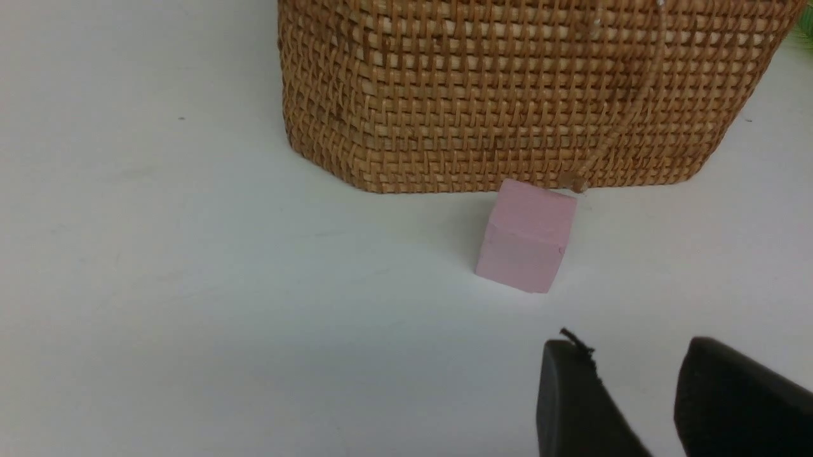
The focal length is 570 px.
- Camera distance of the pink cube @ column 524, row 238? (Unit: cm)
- 24.4 cm
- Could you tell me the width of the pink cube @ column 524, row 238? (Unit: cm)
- 3.4 cm
